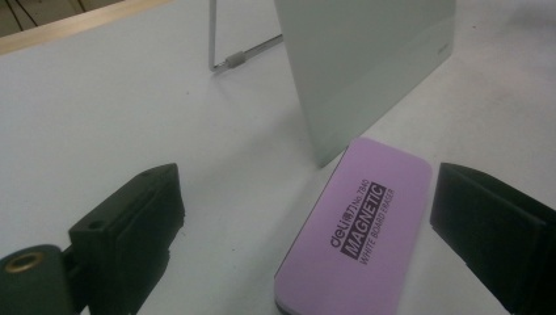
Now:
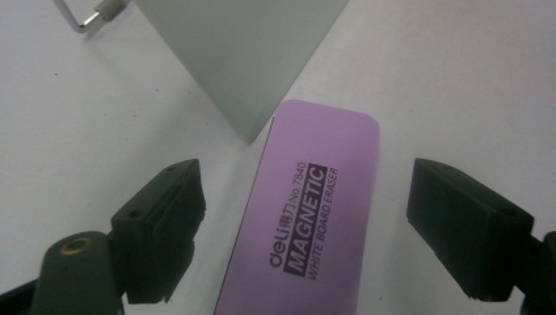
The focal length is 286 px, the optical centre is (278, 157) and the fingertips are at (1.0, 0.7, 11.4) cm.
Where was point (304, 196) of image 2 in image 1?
[365, 203]
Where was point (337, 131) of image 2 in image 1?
[397, 165]
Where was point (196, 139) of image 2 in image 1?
[278, 157]
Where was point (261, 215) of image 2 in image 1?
[328, 209]
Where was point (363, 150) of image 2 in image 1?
[418, 182]
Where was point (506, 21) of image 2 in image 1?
out of view
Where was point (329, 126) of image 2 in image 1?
[391, 160]
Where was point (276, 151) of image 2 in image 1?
[346, 168]
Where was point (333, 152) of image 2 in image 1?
[392, 179]
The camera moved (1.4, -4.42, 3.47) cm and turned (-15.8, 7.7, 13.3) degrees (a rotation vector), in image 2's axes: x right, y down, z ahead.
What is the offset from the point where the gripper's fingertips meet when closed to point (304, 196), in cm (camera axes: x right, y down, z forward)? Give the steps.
In image 1: (365, 203)
Lens distortion: small
With the camera's turn undone = (365, 203) rotated by (15.8, -7.7, -13.3) degrees = (324, 108)
Shift in y = 108 - 196 = -88 px
Pixels from centre = 108 - 157 = -49 px
Depth = (focal length · move down - pixels from centre · move ahead) / shift = (286 · (-4.42) - (-49) · 3.47) / (-88) = (-1264.12 - (-170.03)) / (-88) = -1094.09 / (-88) = 12.4 cm
Right of the camera = (x - centre x) · depth / focal length = (304 - 278) · 12.4 / 286 = 1.1 cm
Down from the camera = (y - centre y) · depth / focal length = (196 - 157) · 12.4 / 286 = 1.7 cm
From the fingertips = (right, down, depth) - fingertips = (1.1, 1.7, 12.4) - (1.0, 0.7, 11.4) = (0.1, 1.0, 1.0) cm
Between the fingers? maybe
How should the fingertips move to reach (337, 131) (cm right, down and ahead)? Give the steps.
In image 1: (397, 165)
Lens distortion: small
With the camera's turn undone = (397, 165) rotated by (15.8, -7.7, -13.3) degrees = (348, 63)
Shift in y = 63 - 131 = -68 px
Pixels from centre = 63 - 157 = -94 px
Depth = (focal length · move down - pixels from centre · move ahead) / shift = (286 · (-4.42) - (-94) · 3.47) / (-68) = (-1264.12 - (-326.18)) / (-68) = -937.94 / (-68) = 13.8 cm
Right of the camera = (x - centre x) · depth / focal length = (337 - 278) · 13.8 / 286 = 2.8 cm
Down from the camera = (y - centre y) · depth / focal length = (131 - 157) · 13.8 / 286 = -1.3 cm
From the fingertips = (right, down, depth) - fingertips = (2.8, -1.3, 13.8) - (1.0, 0.7, 11.4) = (1.8, -2.0, 2.4) cm
Between the fingers? no
